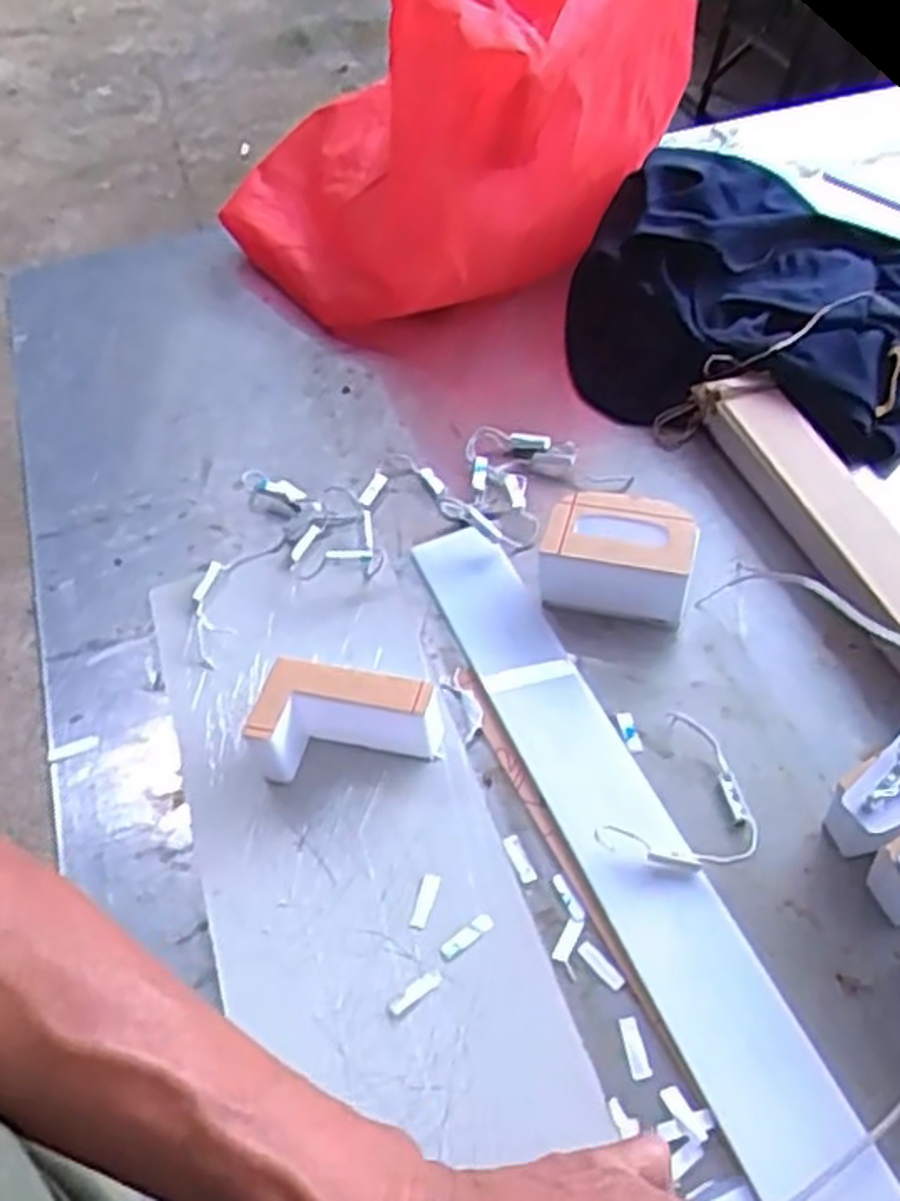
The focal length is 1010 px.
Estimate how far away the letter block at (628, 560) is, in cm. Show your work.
Edge pixels: (539, 542), (693, 569)
Real size ≈ 8.9 cm
Apparent size = √((693 − 539)² + (569 − 542)²) = 156 px
Distance = focal length × real size ÷ apparent size = 1010 × 8.9 ÷ 156 = 57.6 cm
